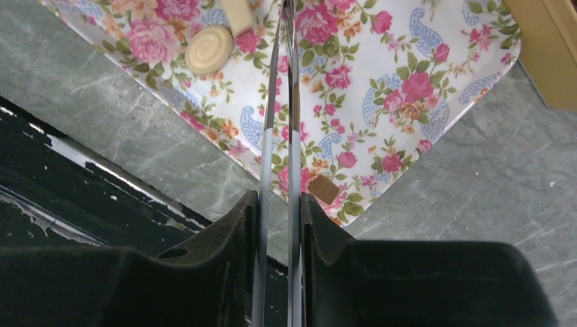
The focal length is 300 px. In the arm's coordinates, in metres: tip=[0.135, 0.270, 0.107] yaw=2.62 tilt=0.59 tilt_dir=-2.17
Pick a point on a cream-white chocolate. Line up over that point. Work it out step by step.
Cream-white chocolate: pixel (209, 49)
Where the gripper would land: (281, 152)
Gap right in the image ~ -0.048 m
Gap up in the image ~ 0.077 m
Image right, in the arm's axes = (cos(yaw), sin(yaw)) = (cos(2.62), sin(2.62)) = (-0.867, 0.498)
Image up, in the arm's axes = (-sin(yaw), cos(yaw)) = (-0.498, -0.867)
Move = gap right * image right + gap up * image up = -0.048 * (-0.867, 0.498) + 0.077 * (-0.498, -0.867) = (0.003, -0.091) m
Goal = tip + move = (0.135, 0.270) + (0.003, -0.091) = (0.138, 0.179) m
Length of the move = sqrt(0.003**2 + (-0.091)**2) = 0.091 m
Lined up already (within 0.02 m)? 0.091 >= 0.02, so no
